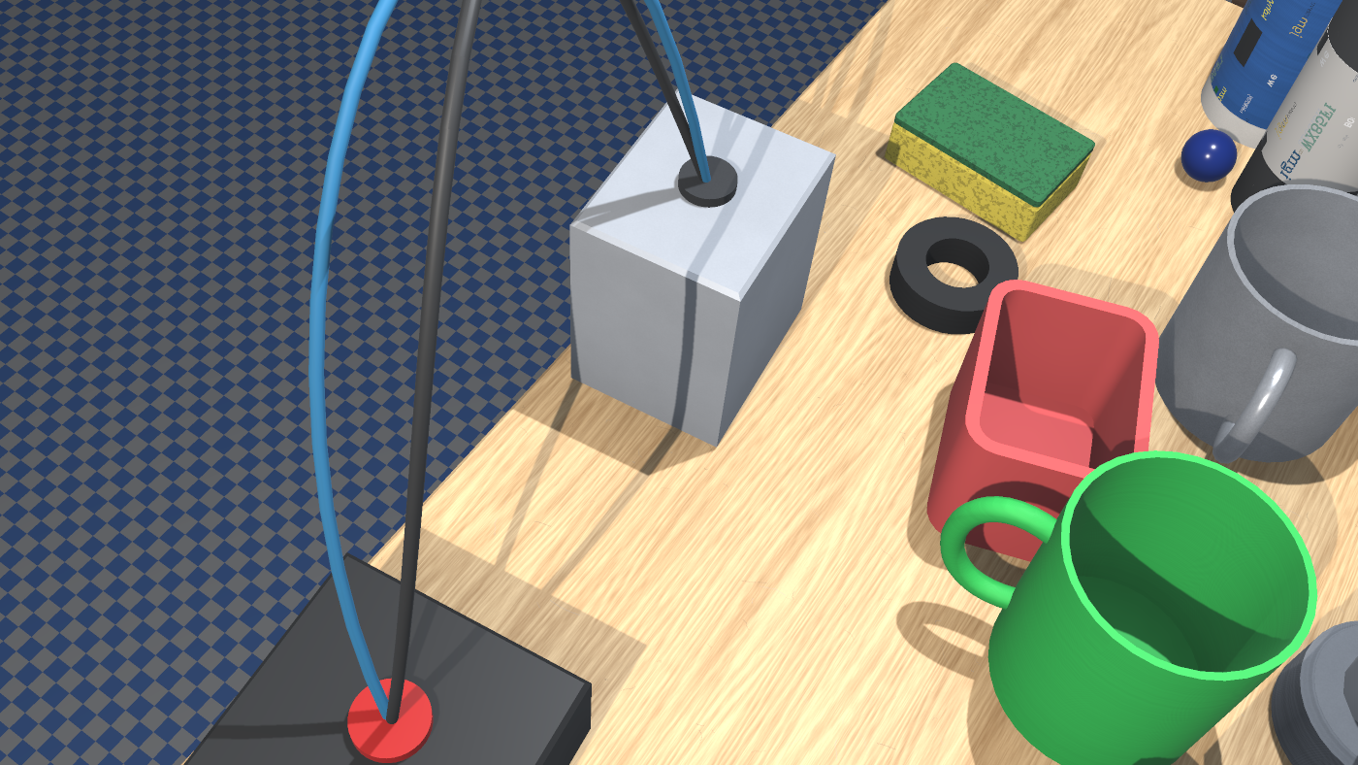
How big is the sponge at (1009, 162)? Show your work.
True span: about 9.6 cm
Edge pixels: (910, 101), (1066, 197)
Span in pixels = sqrt((1066 - 910)^2 + (197 - 101)^2) = 183 px
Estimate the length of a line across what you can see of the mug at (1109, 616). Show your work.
True span: about 13.2 cm
Edge pixels: (989, 664), (1302, 540)
Span in pixels = sqrt((1302 - 989)^2 + (664 - 540)^2) = 337 px
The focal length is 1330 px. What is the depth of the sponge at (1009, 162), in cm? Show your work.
Distance = focal length * true span / span in pixels = 1330 * 9.6 / 183 = 69.8 cm
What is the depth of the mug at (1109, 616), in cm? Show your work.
Distance = focal length * true span / span in pixels = 1330 * 13.2 / 337 = 52.1 cm
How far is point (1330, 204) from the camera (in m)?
0.61
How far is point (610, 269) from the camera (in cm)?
54.9
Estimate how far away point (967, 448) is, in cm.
54.4
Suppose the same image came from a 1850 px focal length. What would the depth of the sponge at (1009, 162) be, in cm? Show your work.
Distance = focal length * true span / span in pixels = 1850 * 9.6 / 183 = 97.0 cm
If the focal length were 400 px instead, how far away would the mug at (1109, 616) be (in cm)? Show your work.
Distance = focal length * true span / span in pixels = 400 * 13.2 / 337 = 15.7 cm
